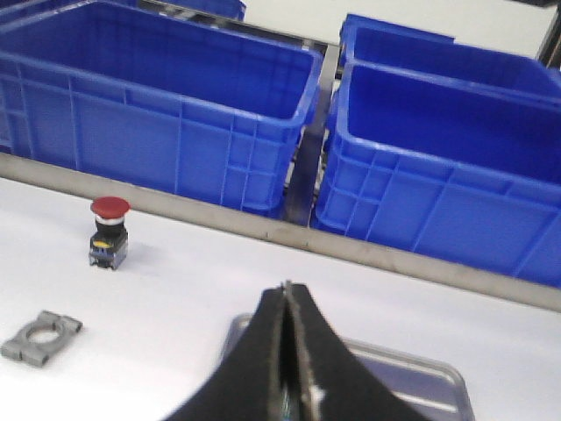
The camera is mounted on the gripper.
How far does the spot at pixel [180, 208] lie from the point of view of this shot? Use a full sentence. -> The spot at pixel [180, 208] sits 59.1 cm from the camera.
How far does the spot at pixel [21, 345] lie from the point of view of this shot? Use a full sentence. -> The spot at pixel [21, 345] sits 36.3 cm from the camera.
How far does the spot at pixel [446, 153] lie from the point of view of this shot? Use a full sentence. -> The spot at pixel [446, 153] sits 81.1 cm from the camera.
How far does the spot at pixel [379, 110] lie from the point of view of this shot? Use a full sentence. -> The spot at pixel [379, 110] sits 78.9 cm from the camera.
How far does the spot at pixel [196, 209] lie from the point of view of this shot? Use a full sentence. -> The spot at pixel [196, 209] sits 58.9 cm from the camera.
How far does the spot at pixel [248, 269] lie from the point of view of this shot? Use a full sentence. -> The spot at pixel [248, 269] sits 53.3 cm from the camera.
